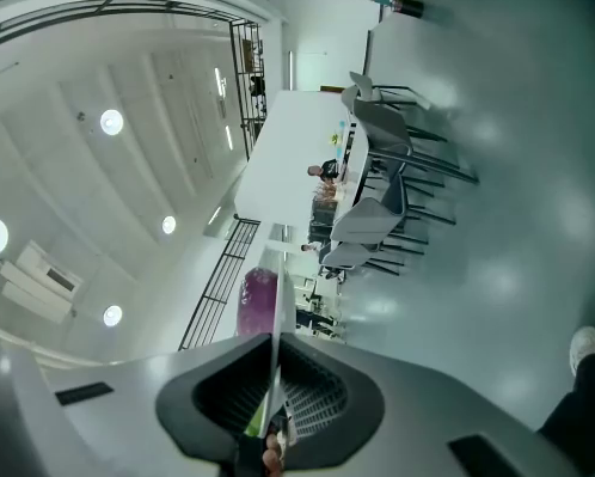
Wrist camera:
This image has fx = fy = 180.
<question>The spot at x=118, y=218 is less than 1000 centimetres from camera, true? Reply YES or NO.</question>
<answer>YES</answer>
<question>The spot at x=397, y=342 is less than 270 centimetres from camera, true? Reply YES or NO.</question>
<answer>YES</answer>
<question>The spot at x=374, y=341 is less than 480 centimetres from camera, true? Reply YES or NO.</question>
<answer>YES</answer>
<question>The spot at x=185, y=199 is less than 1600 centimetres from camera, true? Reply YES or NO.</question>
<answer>YES</answer>
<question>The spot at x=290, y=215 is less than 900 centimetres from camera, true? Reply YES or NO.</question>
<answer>YES</answer>
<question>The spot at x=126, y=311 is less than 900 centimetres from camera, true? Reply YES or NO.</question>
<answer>YES</answer>
